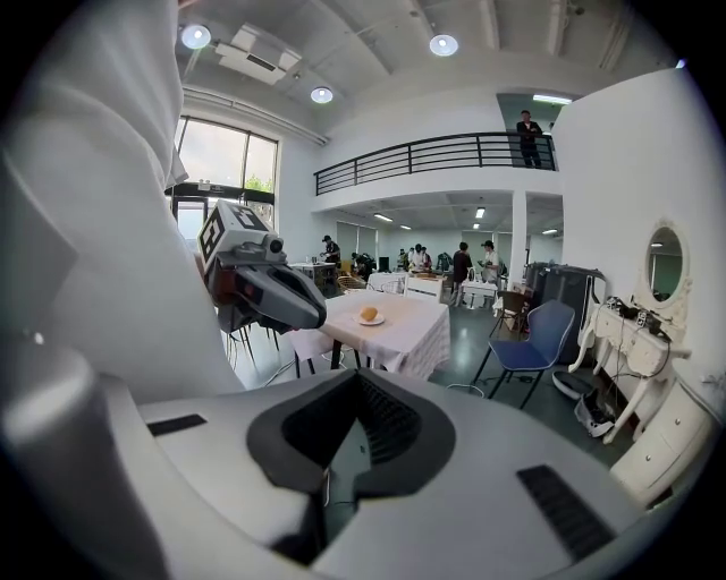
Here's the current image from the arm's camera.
Question: I want to know how far the point at column 369, row 171 is from the point at column 276, row 210. Measure in m.
Answer: Somewhere around 2.80m.

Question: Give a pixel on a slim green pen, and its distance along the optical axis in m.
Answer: This image doesn't seem to have a slim green pen in it.

Question: Give me the range from the camera to the food. Measure in m.
Answer: That's 0.82m.

Question: Which is the far one, the distant table @ column 397, row 334 or the point at column 336, row 293?
Answer: The point at column 336, row 293, by depth.

Question: How far into the scene is the point at column 342, row 185, counting from the camera (m)?
Answer: Close to 4.60m.

